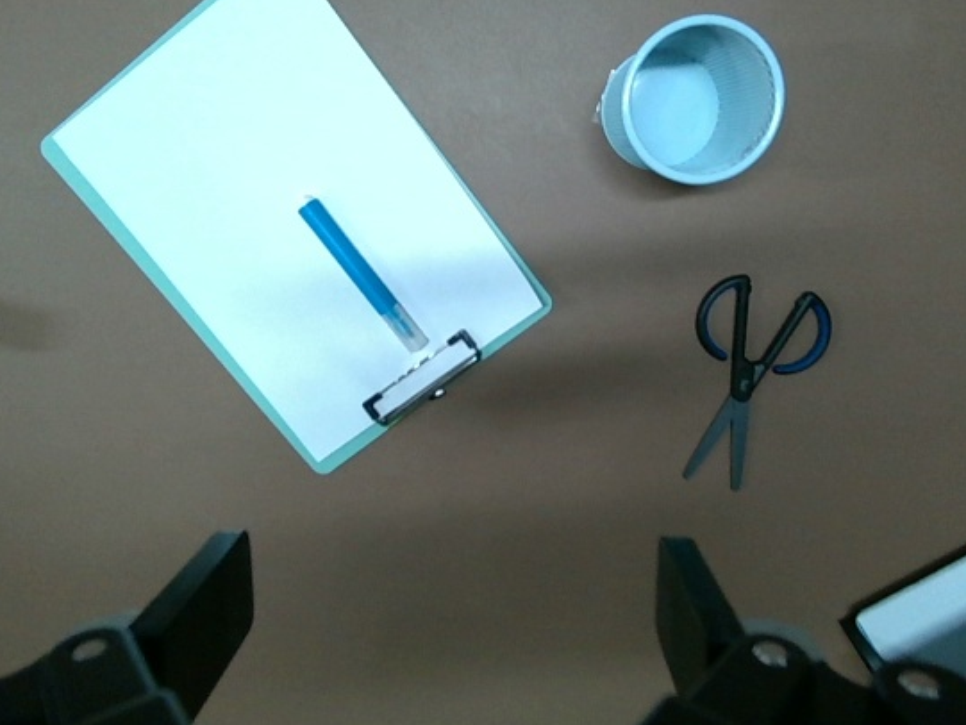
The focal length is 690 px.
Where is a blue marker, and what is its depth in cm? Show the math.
Pixel: (313, 211)
Edge pixels: (307, 204), (421, 349)
Size in pixels = √((421 − 307)² + (349 − 204)²) = 184 px
Physical size ≈ 12.8 cm
Depth = focal length × physical size ÷ size in pixels = 690 × 12.8 ÷ 184 = 48.0 cm
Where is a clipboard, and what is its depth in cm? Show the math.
Pixel: (258, 111)
Edge pixels: (185, 319), (416, 121)
Size in pixels = √((416 − 185)² + (319 − 121)²) = 304 px
Physical size ≈ 22.0 cm
Depth = focal length × physical size ÷ size in pixels = 690 × 22.0 ÷ 304 = 49.9 cm
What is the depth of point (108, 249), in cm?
49.2
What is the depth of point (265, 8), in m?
0.458
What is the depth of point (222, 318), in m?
0.500
